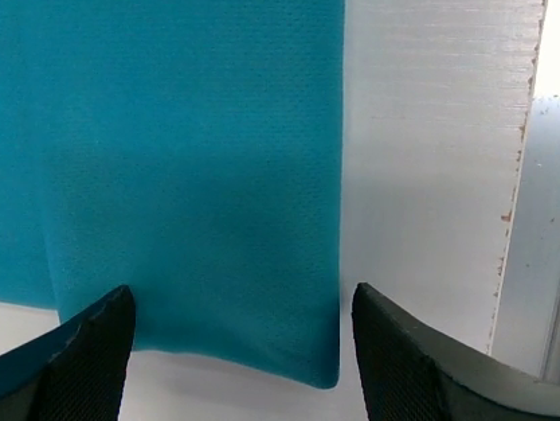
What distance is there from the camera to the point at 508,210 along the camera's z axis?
142 millimetres

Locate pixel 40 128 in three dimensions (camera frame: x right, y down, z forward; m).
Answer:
(-0.071, -0.024, 0.153)

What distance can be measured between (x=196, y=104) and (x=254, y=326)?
0.207 feet

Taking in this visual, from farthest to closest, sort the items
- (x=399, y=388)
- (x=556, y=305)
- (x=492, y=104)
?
(x=556, y=305)
(x=492, y=104)
(x=399, y=388)

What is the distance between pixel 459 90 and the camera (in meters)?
0.137

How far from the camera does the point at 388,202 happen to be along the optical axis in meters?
0.149

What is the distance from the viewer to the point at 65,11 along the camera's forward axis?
0.452ft

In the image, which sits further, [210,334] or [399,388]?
[210,334]

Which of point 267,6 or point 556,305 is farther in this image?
point 556,305

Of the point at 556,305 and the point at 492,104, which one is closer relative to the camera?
the point at 492,104

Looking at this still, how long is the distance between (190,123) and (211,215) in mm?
25

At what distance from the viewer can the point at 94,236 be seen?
0.151 m

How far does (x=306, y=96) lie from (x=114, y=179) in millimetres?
58

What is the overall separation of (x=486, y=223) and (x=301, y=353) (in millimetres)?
61

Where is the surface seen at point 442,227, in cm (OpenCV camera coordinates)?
(4.5, 0.5, 14.8)

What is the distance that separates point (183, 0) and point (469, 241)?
9.8cm

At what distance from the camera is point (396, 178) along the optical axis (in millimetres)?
147

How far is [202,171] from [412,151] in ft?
0.186

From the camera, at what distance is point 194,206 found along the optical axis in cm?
14.3

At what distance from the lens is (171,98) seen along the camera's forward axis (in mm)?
135

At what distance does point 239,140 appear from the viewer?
0.438 feet

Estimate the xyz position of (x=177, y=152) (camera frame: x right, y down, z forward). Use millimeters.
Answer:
(-27, -15, 139)

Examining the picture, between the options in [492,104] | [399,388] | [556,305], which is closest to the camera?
[399,388]
